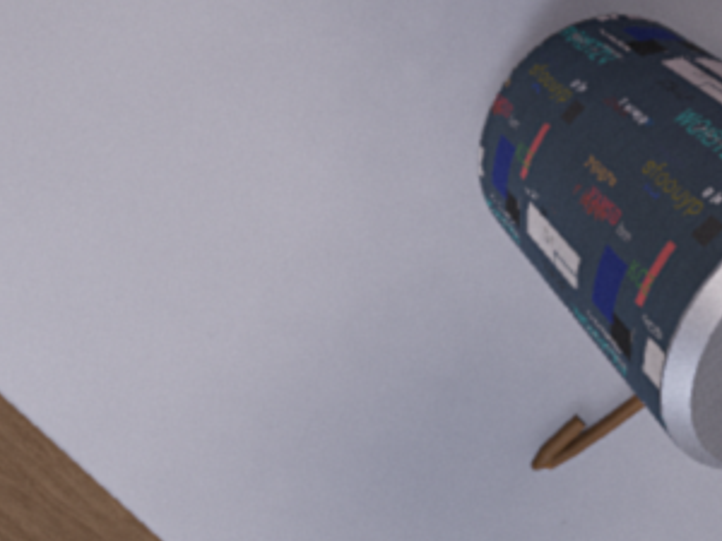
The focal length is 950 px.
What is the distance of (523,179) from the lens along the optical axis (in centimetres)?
23.6

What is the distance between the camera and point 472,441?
32.8cm

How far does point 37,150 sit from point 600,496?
24.4cm

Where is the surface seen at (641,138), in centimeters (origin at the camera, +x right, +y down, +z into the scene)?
(6.2, -2.9, 20.3)

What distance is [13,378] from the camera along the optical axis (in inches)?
10.49

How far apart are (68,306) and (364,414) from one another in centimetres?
9.8

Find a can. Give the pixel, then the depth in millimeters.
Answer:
(718, 241), 173 millimeters

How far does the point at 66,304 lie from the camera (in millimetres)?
259

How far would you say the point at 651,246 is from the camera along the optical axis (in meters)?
0.187

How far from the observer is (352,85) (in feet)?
0.814

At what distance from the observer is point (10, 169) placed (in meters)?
0.237

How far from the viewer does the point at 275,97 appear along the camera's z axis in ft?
0.802

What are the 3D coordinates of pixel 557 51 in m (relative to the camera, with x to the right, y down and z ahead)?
(0.051, -0.057, 0.244)
